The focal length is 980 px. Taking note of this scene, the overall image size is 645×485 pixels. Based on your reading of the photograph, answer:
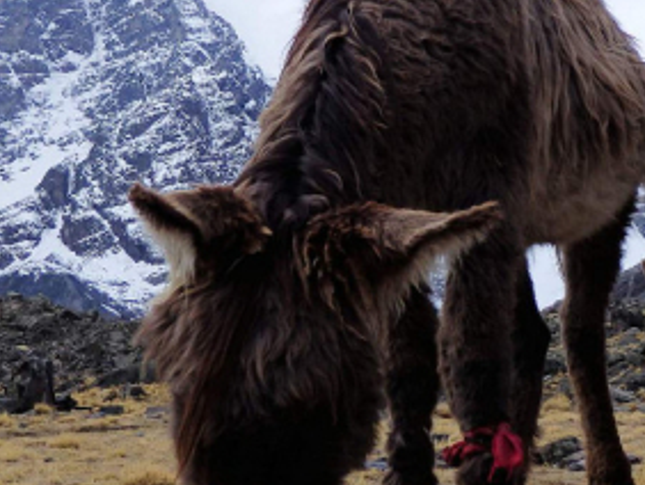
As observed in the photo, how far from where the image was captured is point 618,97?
5303mm

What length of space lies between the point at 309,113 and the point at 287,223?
584 millimetres

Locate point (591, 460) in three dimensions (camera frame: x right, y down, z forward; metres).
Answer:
(1.63, 1.31, 5.93)

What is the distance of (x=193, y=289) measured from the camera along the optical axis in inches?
135

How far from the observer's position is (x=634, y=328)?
2759 centimetres

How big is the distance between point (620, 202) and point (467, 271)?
2280 millimetres

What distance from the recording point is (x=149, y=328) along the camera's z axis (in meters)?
3.57

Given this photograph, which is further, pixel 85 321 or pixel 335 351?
pixel 85 321

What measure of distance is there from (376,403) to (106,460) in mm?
9016

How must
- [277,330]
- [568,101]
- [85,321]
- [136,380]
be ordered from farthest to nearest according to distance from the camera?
[85,321] → [136,380] → [568,101] → [277,330]

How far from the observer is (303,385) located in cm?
326

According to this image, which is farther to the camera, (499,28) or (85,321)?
(85,321)

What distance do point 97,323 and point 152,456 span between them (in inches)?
1092

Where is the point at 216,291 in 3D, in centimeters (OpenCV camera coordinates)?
(-36, 17, 339)

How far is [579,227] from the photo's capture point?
5.50 m

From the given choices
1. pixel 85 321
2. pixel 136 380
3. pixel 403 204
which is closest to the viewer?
pixel 403 204

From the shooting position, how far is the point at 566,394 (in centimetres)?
1989

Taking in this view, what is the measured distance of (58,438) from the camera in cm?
1485

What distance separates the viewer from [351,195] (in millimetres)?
3623

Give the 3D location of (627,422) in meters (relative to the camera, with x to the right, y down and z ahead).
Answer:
(4.50, 2.63, 14.39)

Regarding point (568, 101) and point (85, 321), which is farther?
point (85, 321)

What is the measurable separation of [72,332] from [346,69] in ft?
114

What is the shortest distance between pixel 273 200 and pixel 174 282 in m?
0.45
